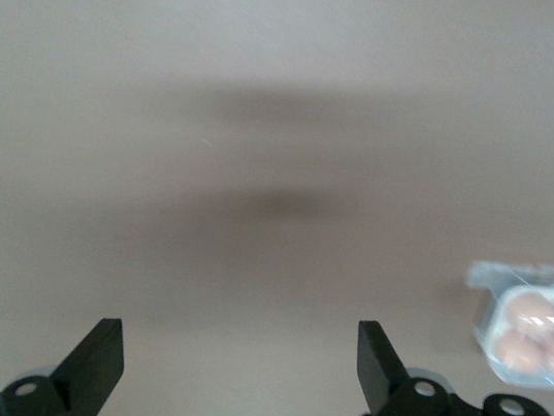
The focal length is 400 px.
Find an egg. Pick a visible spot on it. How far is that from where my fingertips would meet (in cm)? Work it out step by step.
Where the fingertips would meet: at (242, 329), depth ~ 16.4 cm
Egg: at (517, 351), depth ~ 41.0 cm
Forward = object depth - fingertip depth = 41.0 - 16.4 = 24.6 cm
Right of the fingertips ~ 26.9 cm
Down from the fingertips ~ 11.8 cm
Straight-line distance = sqrt(forward**2 + right**2 + down**2) = sqrt(24.6**2 + 26.9**2 + 11.8**2) = 38.3 cm
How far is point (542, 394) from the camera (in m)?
0.487
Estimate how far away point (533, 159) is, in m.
0.392
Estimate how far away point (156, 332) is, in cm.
45.6
